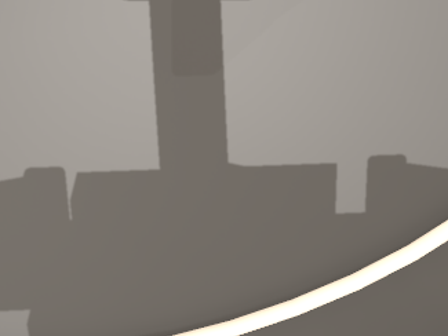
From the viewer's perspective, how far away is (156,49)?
0.469 ft

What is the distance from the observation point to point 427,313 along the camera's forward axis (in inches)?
6.57

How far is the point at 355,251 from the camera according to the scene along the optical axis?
16.0cm

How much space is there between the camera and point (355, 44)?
14.5 cm

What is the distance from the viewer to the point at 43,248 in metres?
0.155

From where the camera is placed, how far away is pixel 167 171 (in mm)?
151

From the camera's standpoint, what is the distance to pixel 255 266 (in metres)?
0.160

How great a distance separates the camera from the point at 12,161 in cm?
14.9

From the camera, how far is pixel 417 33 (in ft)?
0.477
